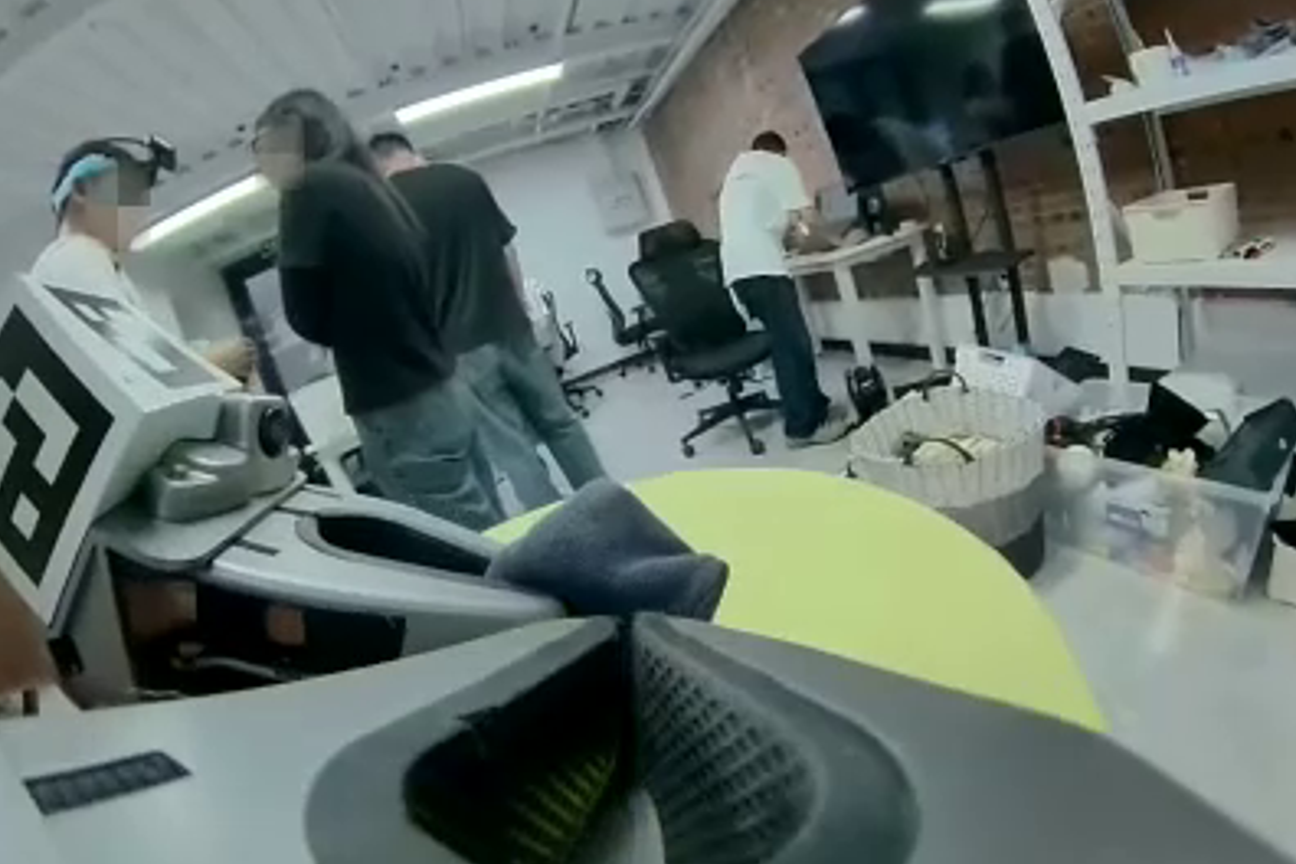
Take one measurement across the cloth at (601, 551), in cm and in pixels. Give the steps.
True span ≈ 6.7 cm
Opposite edges: (535, 525), (721, 598)
Span in the image = sqrt((721 - 535)^2 + (598 - 525)^2) = 200 px
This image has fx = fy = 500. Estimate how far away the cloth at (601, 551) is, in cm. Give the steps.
Depth = focal length * true span / span in the image = 500 * 6.7 / 200 = 16.8 cm
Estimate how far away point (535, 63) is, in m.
3.49
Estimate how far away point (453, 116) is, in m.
4.04
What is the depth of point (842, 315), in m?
3.36
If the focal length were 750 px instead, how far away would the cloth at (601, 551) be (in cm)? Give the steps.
Depth = focal length * true span / span in the image = 750 * 6.7 / 200 = 25.1 cm
